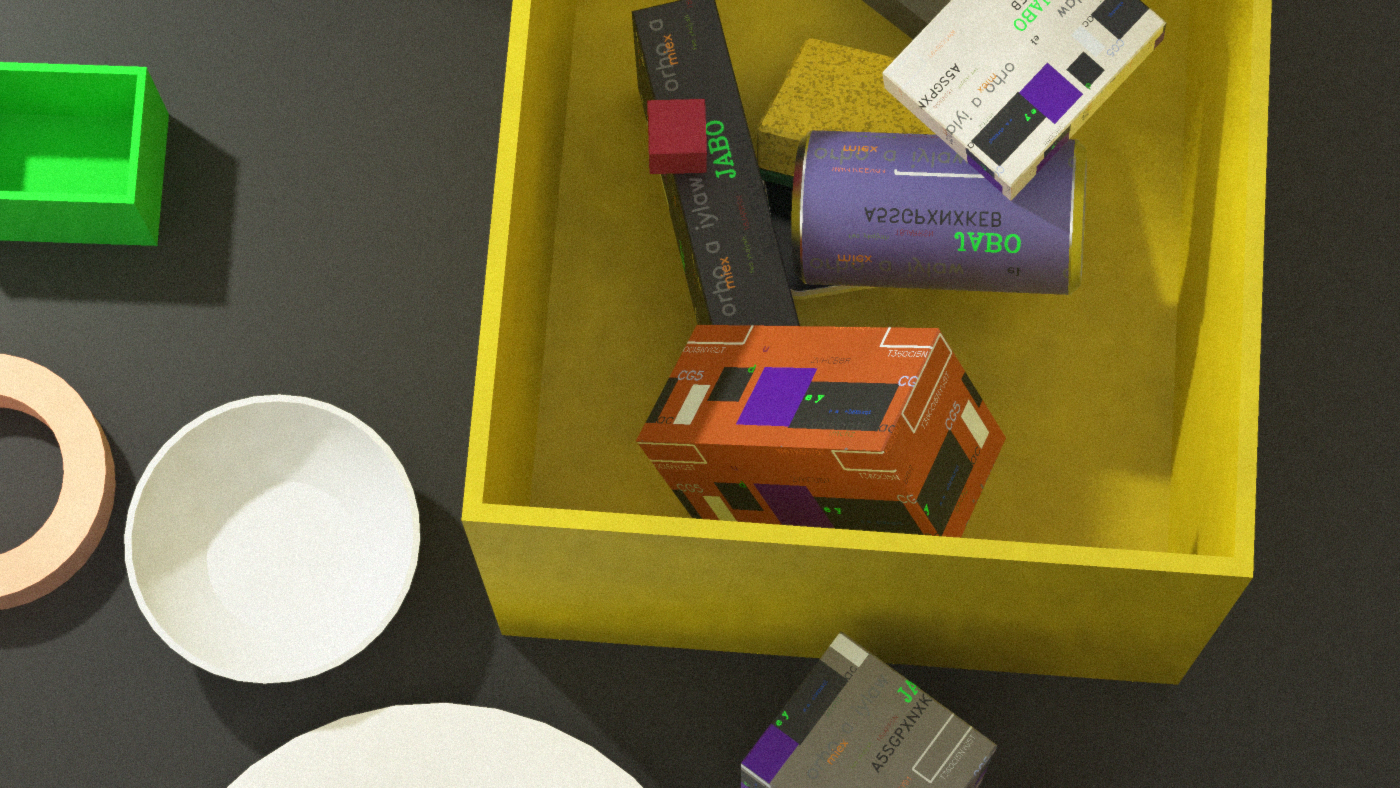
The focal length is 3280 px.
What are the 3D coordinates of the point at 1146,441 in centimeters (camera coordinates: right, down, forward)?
(20.1, 2.1, 147.5)

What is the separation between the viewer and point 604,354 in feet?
4.886

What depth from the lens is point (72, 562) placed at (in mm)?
1454

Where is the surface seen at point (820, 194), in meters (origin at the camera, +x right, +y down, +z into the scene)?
(0.051, -0.084, 1.378)

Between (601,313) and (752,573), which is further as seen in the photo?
(601,313)

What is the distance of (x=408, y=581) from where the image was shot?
1.422 meters

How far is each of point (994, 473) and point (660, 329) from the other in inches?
6.49

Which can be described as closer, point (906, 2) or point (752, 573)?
point (752, 573)

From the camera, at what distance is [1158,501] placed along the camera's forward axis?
1468 millimetres

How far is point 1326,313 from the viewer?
1493 mm

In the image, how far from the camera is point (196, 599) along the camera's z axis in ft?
4.766

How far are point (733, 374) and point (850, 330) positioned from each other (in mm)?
53

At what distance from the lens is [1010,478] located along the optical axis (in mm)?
1471

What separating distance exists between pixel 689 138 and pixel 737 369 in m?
0.113

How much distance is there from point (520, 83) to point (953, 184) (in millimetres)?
197

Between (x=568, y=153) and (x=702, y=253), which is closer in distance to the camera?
(x=702, y=253)

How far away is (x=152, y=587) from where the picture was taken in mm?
1435
